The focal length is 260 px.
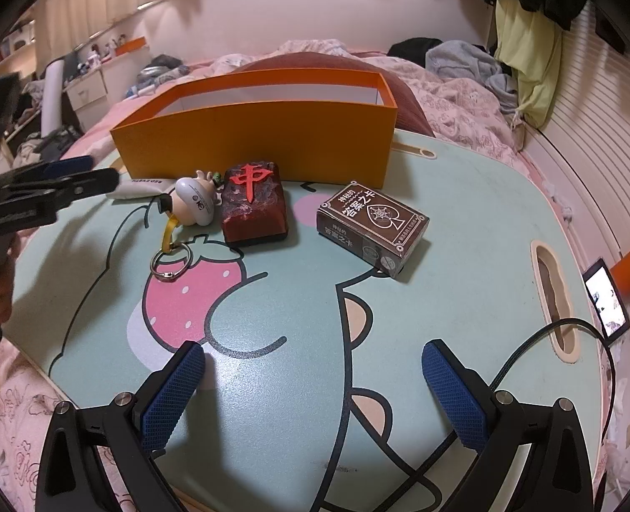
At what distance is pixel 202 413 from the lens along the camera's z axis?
0.091 m

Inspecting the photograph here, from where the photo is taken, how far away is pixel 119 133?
15.6cm

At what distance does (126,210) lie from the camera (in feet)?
0.596

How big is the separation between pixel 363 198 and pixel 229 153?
106 mm

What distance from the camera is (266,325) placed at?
120 mm

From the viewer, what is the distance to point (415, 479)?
7.1 cm

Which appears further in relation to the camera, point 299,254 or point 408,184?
point 408,184

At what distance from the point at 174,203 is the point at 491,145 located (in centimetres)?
56.8

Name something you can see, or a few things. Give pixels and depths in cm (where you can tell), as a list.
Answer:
- card box [372, 227]: 13.3 cm
- mahjong block [255, 204]: 13.7 cm
- black cable [519, 353]
- orange box [255, 137]: 16.1 cm
- figurine keychain [193, 204]: 14.3 cm

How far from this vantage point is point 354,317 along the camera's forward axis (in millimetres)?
122

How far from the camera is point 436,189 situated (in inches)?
7.49

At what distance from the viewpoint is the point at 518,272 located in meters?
0.138

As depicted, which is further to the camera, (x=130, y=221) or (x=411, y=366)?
(x=130, y=221)

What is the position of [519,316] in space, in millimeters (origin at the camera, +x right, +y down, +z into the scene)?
(126, 35, 118)

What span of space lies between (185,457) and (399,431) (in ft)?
0.312

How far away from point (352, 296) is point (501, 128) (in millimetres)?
748

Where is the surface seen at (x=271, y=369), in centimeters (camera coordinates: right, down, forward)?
(-2.0, 5.1, 10.6)

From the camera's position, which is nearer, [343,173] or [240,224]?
[240,224]
